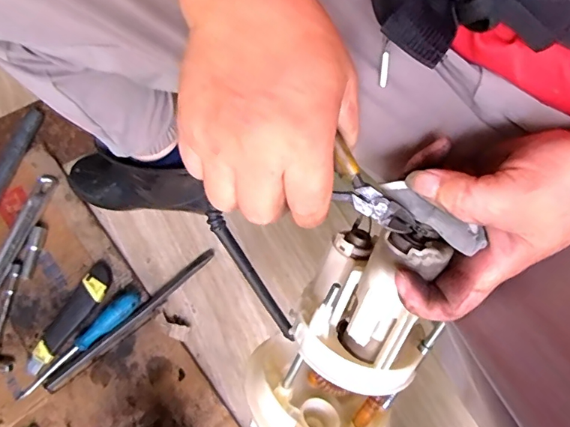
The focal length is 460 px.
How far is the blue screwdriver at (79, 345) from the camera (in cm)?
62.4
